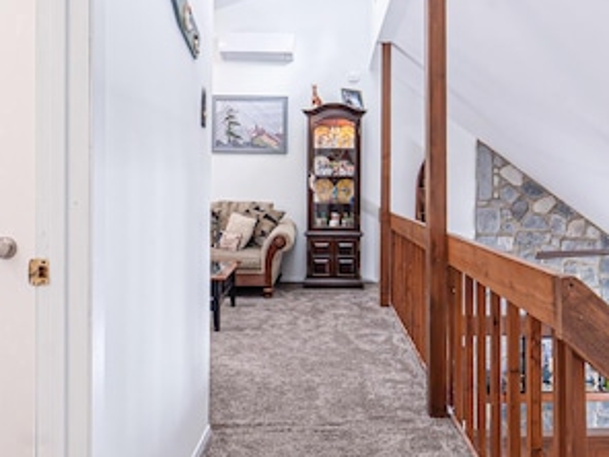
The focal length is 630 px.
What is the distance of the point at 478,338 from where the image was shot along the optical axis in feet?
7.93

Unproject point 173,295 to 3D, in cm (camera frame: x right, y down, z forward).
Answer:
(-44, 23, 214)

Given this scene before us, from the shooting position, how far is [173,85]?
2148 millimetres

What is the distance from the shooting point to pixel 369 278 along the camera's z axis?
22.5 feet

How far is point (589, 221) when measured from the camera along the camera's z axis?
22.6 feet

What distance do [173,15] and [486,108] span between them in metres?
3.76

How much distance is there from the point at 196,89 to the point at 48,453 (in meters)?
1.59

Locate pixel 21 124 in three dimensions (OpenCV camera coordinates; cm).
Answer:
(-88, -32, 201)

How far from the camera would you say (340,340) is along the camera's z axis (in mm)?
4203

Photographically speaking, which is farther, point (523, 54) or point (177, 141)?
point (523, 54)

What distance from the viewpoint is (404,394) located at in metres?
3.13

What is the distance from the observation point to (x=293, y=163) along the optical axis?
22.4 feet

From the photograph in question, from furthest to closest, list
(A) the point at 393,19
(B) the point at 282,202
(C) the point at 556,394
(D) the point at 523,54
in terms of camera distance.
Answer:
(B) the point at 282,202, (A) the point at 393,19, (D) the point at 523,54, (C) the point at 556,394

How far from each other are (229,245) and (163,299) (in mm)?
4095

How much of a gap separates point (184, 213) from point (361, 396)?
4.56ft

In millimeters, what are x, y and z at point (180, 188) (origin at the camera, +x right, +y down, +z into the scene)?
(-442, -141, 2270)

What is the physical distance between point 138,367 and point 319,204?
4.89m

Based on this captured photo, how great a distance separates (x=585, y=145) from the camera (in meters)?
4.30

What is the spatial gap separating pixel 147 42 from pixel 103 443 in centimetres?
108

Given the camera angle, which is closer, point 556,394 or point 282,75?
point 556,394

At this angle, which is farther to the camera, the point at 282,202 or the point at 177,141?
the point at 282,202

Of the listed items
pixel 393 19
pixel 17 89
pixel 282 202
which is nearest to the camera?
pixel 17 89

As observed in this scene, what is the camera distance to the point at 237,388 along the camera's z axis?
326 centimetres
